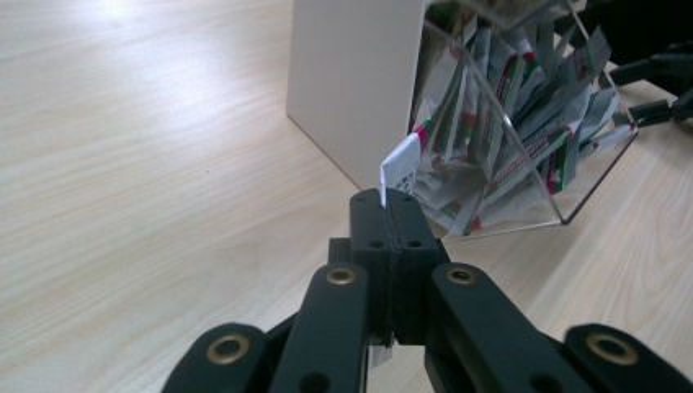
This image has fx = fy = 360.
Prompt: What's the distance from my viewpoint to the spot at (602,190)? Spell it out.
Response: Thirty centimetres

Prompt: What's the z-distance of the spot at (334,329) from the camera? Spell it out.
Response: Six centimetres

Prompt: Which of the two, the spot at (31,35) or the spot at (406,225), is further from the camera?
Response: The spot at (31,35)

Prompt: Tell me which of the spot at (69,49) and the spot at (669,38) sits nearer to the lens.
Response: The spot at (69,49)

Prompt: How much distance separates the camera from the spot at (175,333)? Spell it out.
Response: Seventeen centimetres

